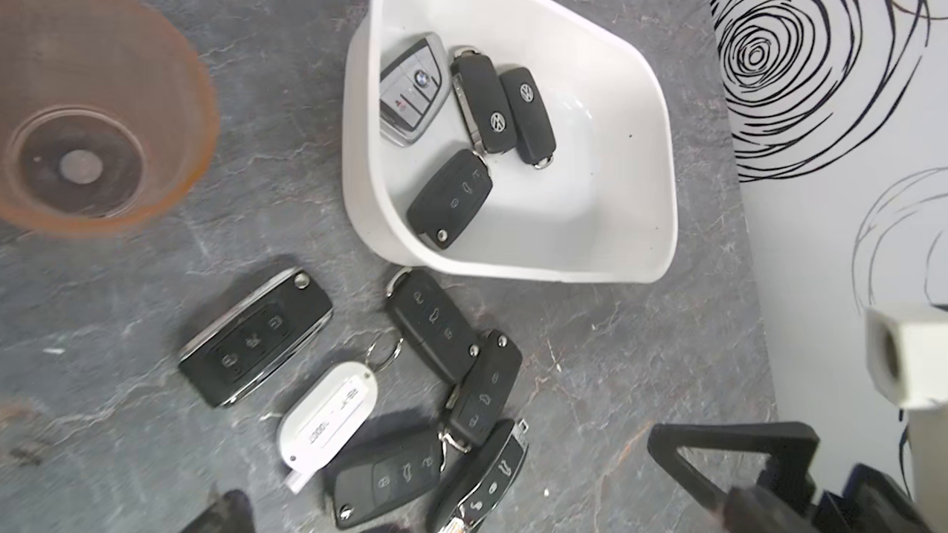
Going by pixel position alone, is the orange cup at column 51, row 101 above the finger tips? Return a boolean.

True

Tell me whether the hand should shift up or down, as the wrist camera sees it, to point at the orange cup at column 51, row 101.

Up

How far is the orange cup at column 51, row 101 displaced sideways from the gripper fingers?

6.9 inches left

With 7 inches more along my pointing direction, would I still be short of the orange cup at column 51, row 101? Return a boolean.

False

